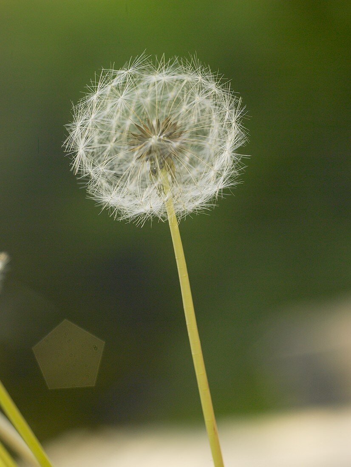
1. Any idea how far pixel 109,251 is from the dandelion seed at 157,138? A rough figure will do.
6 cm
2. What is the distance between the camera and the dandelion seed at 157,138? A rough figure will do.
14 cm
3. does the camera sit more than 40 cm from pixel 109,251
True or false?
false
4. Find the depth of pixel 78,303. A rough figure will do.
19 cm
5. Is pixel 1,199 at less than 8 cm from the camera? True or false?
false
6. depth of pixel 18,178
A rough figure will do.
19 cm
